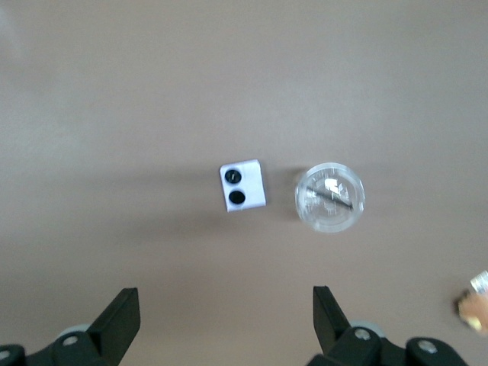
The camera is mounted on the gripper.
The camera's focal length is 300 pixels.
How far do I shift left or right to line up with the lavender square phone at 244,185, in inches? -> 0.5 inches to the right.
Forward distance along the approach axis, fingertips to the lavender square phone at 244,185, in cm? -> About 40.3 centimetres.
